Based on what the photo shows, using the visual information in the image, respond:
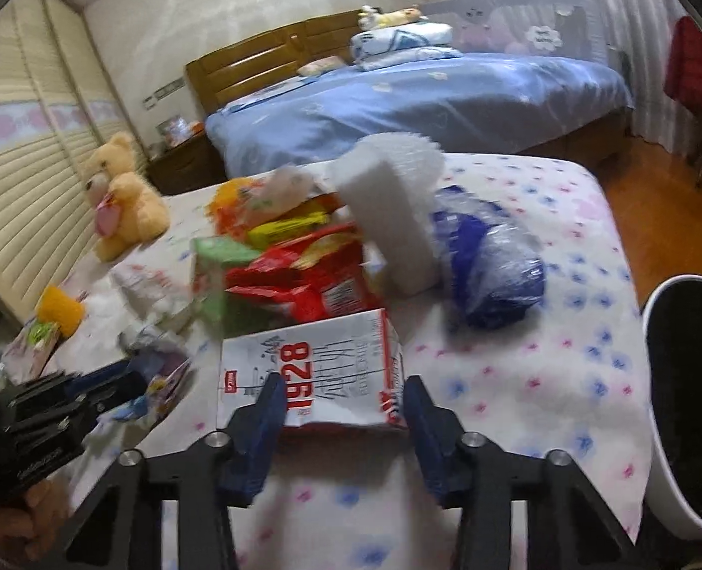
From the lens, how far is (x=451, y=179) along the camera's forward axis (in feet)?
0.86

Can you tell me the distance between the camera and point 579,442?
0.295ft

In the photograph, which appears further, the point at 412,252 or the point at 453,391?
the point at 412,252

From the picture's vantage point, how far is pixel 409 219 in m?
0.14

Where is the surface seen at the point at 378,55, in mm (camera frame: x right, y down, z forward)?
(166, -1288, 1361)

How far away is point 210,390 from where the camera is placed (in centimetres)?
16.8

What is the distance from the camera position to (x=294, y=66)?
6.373 feet

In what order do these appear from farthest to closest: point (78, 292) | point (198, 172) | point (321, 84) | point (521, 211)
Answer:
1. point (198, 172)
2. point (321, 84)
3. point (78, 292)
4. point (521, 211)

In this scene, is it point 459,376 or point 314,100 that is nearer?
point 459,376

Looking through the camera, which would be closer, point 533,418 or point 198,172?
point 533,418

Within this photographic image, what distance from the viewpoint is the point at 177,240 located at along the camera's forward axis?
0.37 metres

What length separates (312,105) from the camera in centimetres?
51.9

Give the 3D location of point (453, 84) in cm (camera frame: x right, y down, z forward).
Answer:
(22.7, -44.4, 54.8)

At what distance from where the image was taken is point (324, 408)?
10.7 centimetres

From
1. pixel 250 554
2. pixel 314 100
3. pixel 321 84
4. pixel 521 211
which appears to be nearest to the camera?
pixel 250 554

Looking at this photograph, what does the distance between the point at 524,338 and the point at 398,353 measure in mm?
66

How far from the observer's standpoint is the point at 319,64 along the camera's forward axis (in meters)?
1.93

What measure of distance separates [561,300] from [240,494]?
170mm

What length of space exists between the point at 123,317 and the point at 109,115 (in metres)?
2.04

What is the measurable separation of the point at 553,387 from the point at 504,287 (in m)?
0.05

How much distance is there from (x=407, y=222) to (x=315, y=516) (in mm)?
137

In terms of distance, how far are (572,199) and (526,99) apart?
0.64 metres

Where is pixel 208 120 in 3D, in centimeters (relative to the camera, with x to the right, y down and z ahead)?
(-95.8, -113.9, 172.1)
